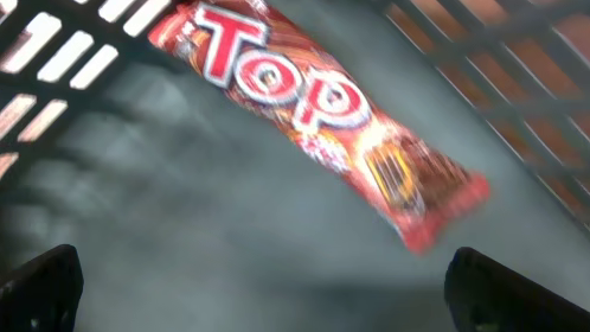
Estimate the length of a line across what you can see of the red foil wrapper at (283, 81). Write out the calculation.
True size: about 16.6 cm
Edge pixels: (187, 3), (451, 219)
Size in pixels = sqrt((451 - 187)^2 + (219 - 3)^2) = 341 px
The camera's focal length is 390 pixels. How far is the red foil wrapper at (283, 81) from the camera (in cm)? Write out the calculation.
Distance = focal length * true size / size in pixels = 390 * 16.6 / 341 = 19.0 cm
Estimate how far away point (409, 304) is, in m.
0.209
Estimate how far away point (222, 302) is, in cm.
20.7
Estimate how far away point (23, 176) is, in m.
0.196
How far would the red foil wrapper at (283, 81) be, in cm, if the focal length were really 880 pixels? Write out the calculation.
Distance = focal length * true size / size in pixels = 880 * 16.6 / 341 = 42.8 cm
